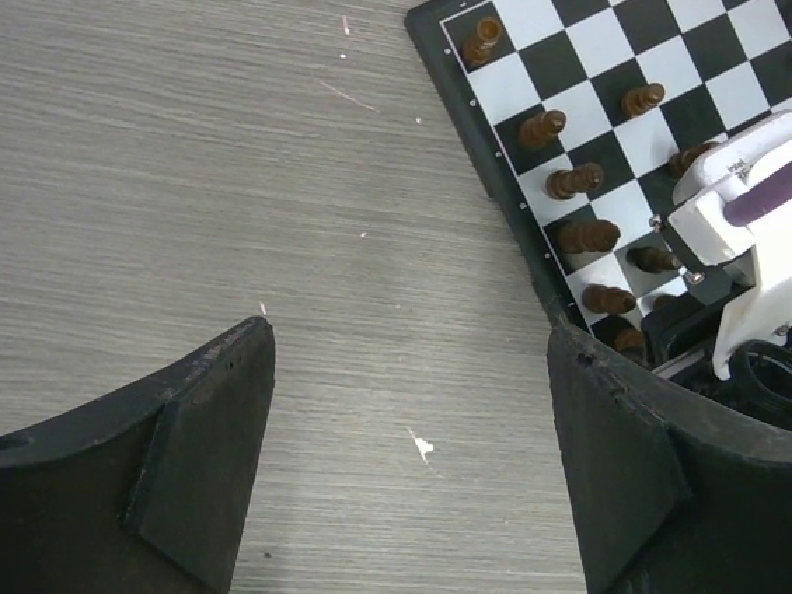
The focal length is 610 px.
Does the end effector need a leftward or rightward shift to align with the checkered board @ <652, 2>? right
Depth to the checkered board @ <652, 2>, please. ~0.349m
Which way is the dark pawn @ <569, 181> from the gripper, left or right? right
